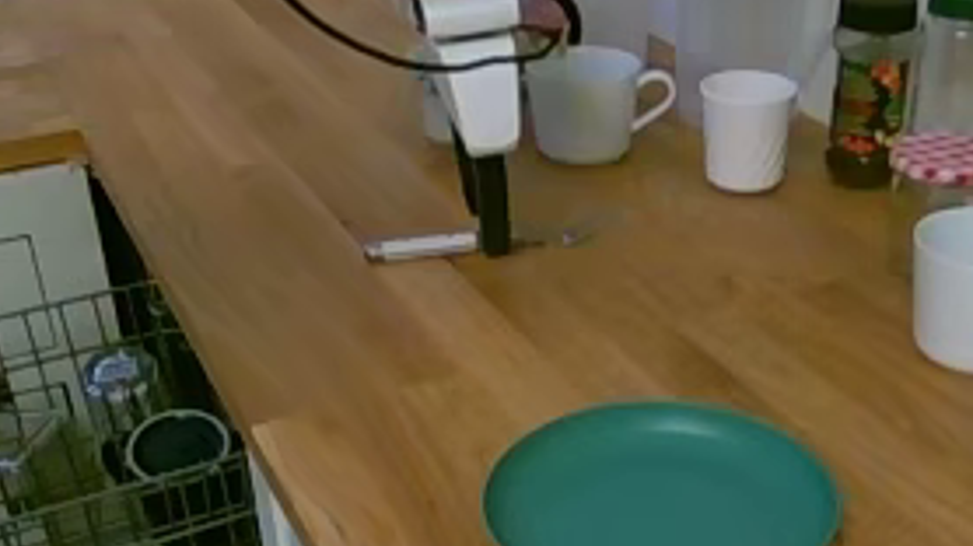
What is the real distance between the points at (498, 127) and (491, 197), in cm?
8.1
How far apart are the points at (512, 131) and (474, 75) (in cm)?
4.5
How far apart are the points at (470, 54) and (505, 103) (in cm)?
3.9
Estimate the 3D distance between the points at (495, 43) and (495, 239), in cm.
16.0
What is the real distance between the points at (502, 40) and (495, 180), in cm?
11.1
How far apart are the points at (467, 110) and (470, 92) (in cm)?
1.2
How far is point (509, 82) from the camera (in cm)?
89.8
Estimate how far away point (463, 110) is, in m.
0.90
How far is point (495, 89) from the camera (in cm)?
89.7
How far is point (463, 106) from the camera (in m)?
0.90
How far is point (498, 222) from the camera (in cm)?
99.7
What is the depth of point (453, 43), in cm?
89.1
